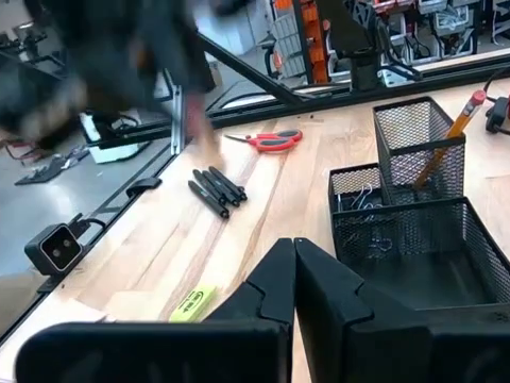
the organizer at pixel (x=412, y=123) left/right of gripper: Right.
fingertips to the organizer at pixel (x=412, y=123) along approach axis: 232 millimeters.
